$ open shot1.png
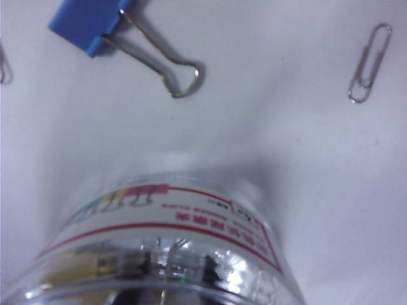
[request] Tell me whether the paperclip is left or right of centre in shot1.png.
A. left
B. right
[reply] B
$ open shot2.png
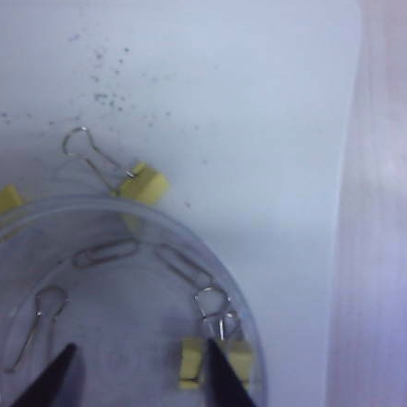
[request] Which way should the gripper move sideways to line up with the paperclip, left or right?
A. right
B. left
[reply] B
